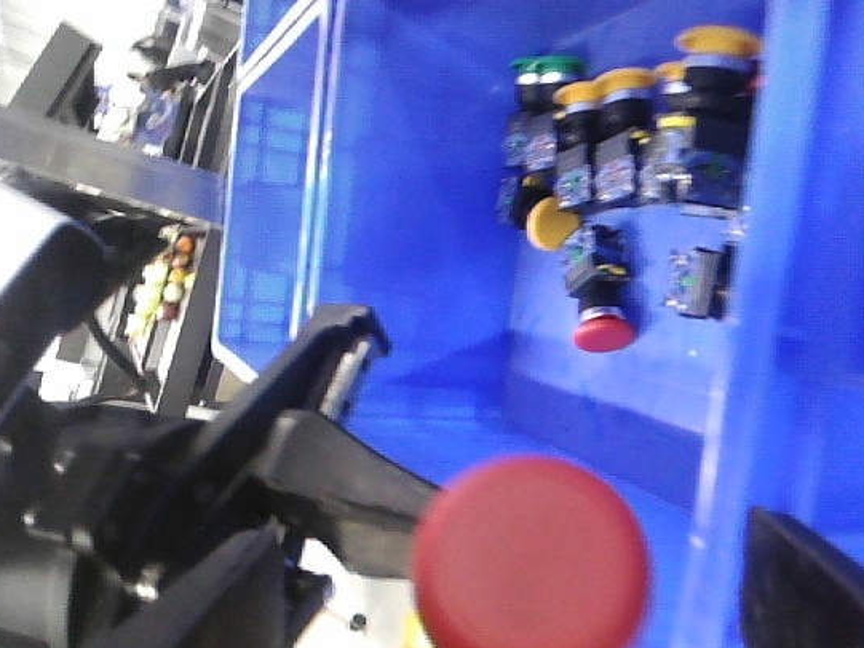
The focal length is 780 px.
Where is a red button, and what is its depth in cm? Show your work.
Position in the image: (531, 573)
Edges: (416, 581), (647, 581)
Size in pixels = 647 - 416 = 231 px
Real size ~ 3.6 cm
Distance = focal length * real size / size in pixels = 780 * 3.6 / 231 = 12.2 cm
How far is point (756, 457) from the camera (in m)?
0.19
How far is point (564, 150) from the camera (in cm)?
51.3
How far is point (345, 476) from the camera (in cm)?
17.6
